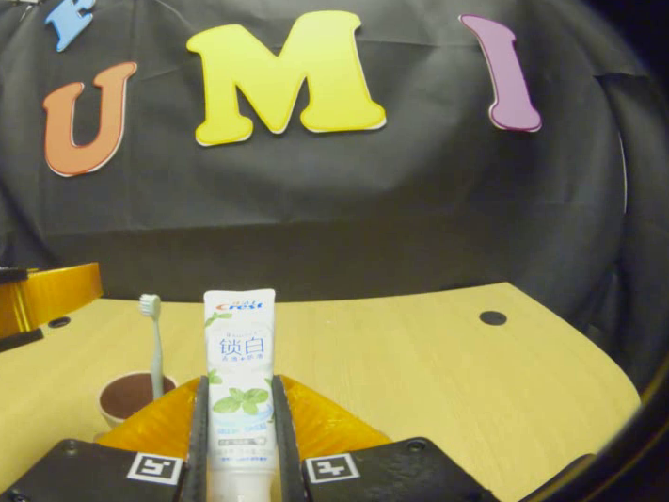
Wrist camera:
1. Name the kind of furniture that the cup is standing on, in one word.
Table
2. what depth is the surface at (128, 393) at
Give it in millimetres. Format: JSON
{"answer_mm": 197}
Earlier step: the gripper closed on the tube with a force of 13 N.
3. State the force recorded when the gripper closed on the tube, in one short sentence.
The gripper closed with a force of 13 N.
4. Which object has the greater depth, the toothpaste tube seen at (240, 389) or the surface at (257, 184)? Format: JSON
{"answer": "surface at (257, 184)"}
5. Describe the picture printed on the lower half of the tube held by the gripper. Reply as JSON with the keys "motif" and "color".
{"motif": "mint leaves", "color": "green"}
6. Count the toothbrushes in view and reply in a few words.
Just one toothbrush.
